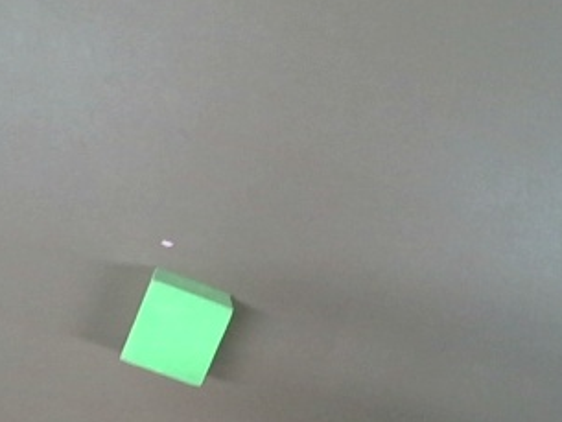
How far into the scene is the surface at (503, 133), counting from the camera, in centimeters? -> approx. 55.9 cm
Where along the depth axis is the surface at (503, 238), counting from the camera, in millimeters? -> approx. 564 mm
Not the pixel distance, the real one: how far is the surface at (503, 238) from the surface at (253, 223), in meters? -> approx. 0.188 m
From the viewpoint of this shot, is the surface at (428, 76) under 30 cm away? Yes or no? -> no
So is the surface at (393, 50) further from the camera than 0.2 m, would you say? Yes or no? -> yes
